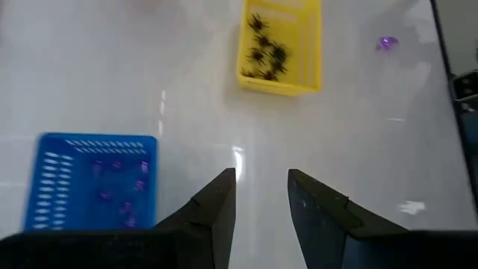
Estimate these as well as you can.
Q1. If each half of the frame held a separate inventory, which half's inventory, left or right, would be missing the purple trinket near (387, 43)?
A1. Left

Q2. Would the NumPy slice img[:, :img.shape[1] // 2] include the purple trinket?
A2. No

